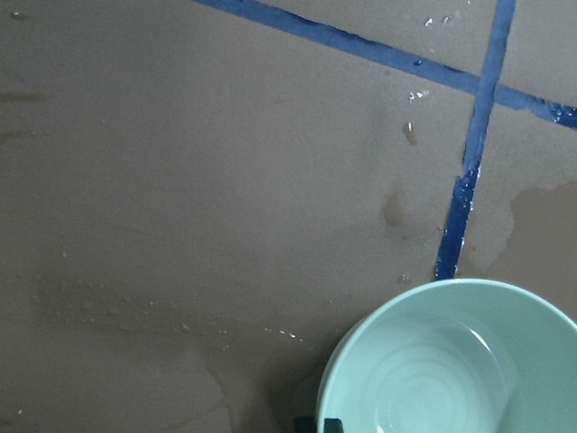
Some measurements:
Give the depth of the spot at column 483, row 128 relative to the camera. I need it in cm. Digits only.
20.5
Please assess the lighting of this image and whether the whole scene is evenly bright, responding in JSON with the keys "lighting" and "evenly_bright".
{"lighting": "dim to moderate", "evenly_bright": false}
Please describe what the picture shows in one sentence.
The picture shows a pale green, round, open container, partly cut off by the frame, on a wet grey-brown surface crossed by strips of blue tape or blue lines.
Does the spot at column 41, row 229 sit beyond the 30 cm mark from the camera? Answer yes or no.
no
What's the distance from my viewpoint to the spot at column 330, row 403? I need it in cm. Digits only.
17.7
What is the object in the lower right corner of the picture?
A pale green bowl or cup
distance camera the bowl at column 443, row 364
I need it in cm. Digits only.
18.7
